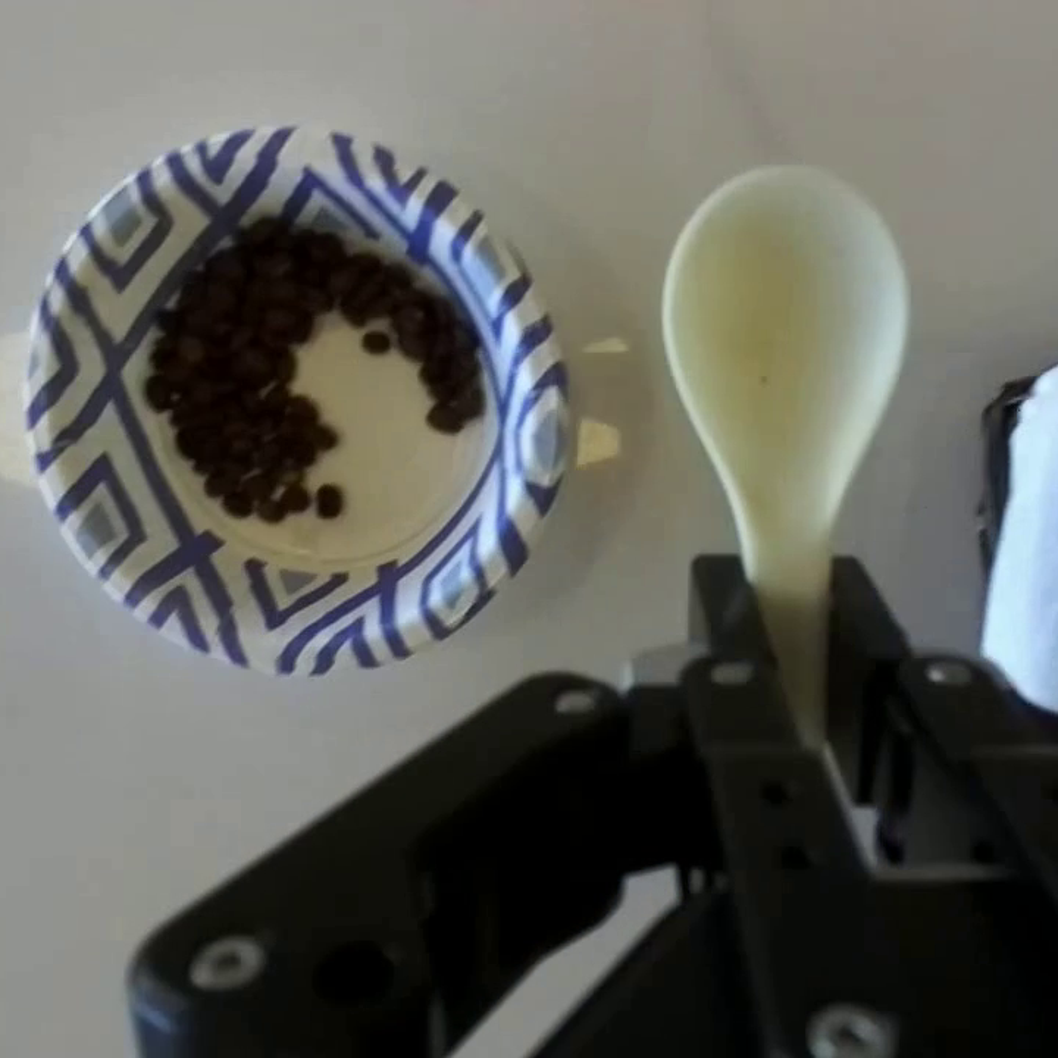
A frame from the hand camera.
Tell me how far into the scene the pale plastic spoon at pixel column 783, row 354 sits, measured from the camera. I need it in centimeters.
16.0 centimeters
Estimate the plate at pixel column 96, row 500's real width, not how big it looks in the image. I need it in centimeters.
14.9 centimeters
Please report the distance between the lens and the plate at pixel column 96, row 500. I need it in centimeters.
30.2 centimeters
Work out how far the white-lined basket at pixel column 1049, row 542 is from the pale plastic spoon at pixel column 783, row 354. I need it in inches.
4.2 inches
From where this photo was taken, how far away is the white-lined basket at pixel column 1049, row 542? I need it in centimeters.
23.3 centimeters
